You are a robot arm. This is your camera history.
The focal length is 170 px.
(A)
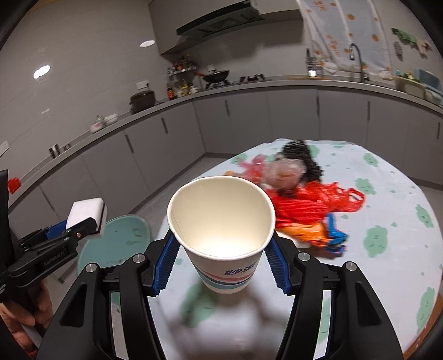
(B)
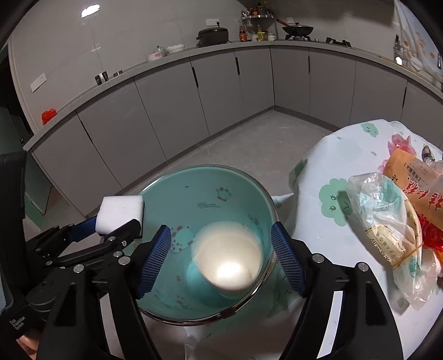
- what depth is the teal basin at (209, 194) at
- About 0.296m.
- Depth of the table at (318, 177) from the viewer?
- About 0.188m.
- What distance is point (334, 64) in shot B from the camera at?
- About 0.862m.
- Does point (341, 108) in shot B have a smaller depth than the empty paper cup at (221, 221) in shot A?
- No.
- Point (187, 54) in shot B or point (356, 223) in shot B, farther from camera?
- Point (187, 54) in shot B.
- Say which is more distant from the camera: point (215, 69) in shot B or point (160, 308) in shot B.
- Point (215, 69) in shot B.
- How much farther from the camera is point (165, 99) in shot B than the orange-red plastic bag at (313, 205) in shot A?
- 0.752m.
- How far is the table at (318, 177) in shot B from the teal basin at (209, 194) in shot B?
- About 0.179m.
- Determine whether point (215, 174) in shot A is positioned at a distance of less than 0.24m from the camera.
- No.
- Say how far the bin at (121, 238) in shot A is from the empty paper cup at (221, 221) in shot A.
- About 0.393m.
